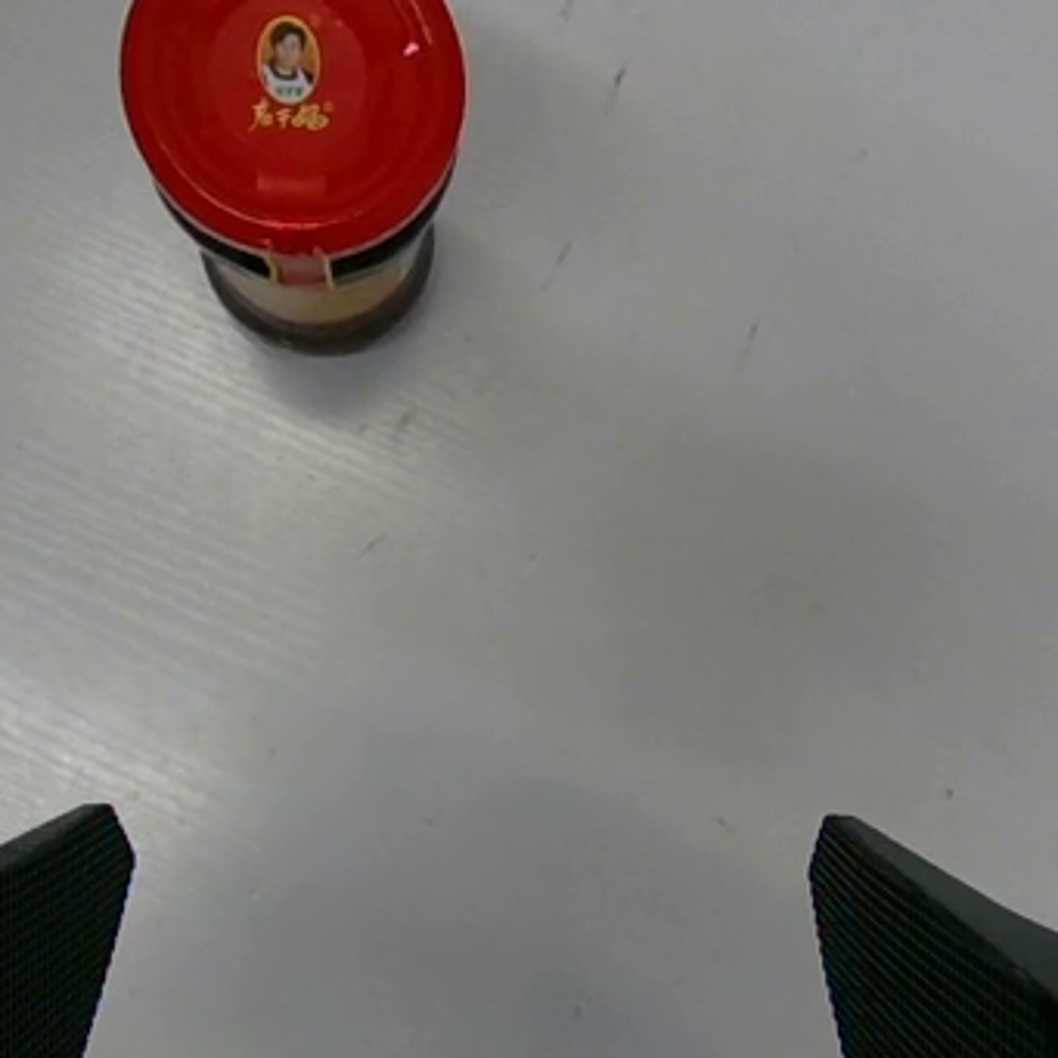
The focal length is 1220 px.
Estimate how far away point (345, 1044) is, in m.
0.39
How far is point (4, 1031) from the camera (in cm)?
11.6
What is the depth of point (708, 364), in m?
0.38
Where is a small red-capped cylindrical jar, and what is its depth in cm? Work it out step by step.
Pixel: (290, 66)
Endpoints: (138, 142), (457, 142)
Span in pixels = 457 - 138 = 319 px
Actual span ~ 6.1 cm
Depth = focal length * actual span / span in pixels = 1220 * 6.1 / 319 = 23.3 cm
